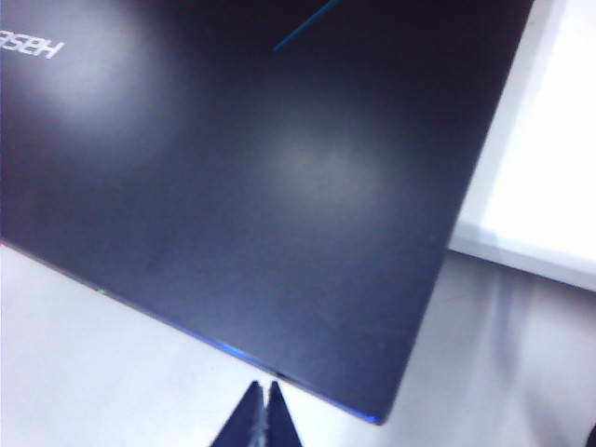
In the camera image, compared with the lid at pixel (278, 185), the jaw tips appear lower.
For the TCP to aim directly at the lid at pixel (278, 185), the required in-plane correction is 0.001 m to the right and 0.031 m up.
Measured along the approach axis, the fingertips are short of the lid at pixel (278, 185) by 0.040 m.
